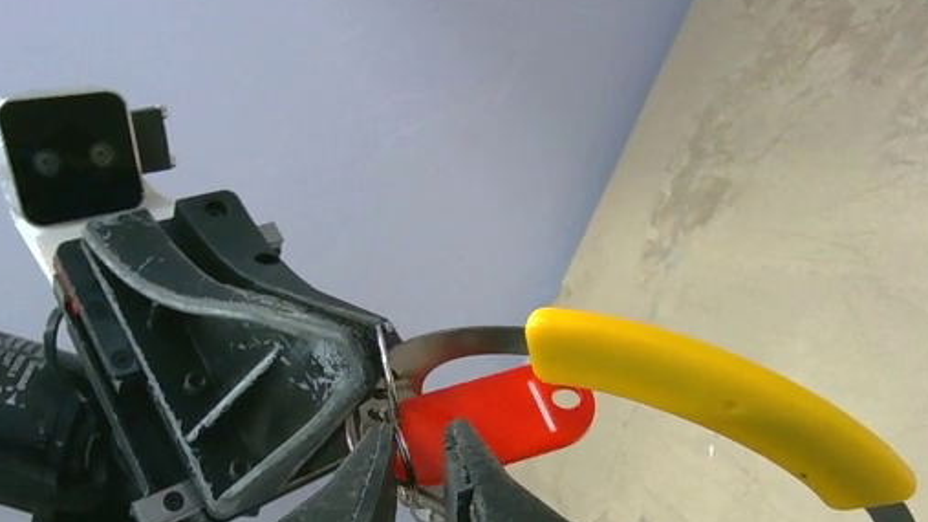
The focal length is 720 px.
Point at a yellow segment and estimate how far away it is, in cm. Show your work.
Location: (663, 370)
Endpoints: (529, 318), (914, 488)
Apparent span = sqrt((914 - 529)^2 + (488 - 318)^2) = 421 px
Physical span: about 7.6 cm
Distance = focal length * physical span / apparent span = 720 * 7.6 / 421 = 13.0 cm
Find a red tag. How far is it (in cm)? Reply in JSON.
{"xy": [526, 418], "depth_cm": 14.9}
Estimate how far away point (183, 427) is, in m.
0.207
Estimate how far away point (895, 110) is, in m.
0.392
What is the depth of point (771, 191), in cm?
46.3
